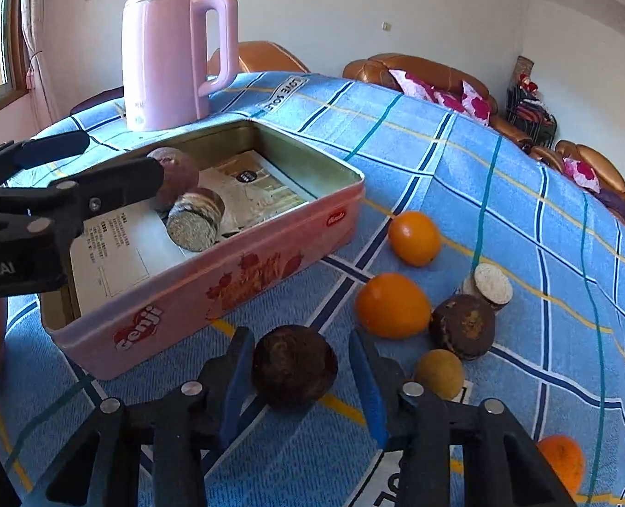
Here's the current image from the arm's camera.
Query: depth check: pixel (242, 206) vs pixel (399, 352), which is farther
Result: Pixel (242, 206) is more distant.
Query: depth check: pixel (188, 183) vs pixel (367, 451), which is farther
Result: Pixel (188, 183) is more distant.
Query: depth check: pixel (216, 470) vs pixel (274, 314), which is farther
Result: Pixel (274, 314) is more distant.
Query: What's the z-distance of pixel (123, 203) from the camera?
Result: About 9.1 centimeters.
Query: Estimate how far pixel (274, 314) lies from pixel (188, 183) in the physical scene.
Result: Just about 11.5 centimeters.
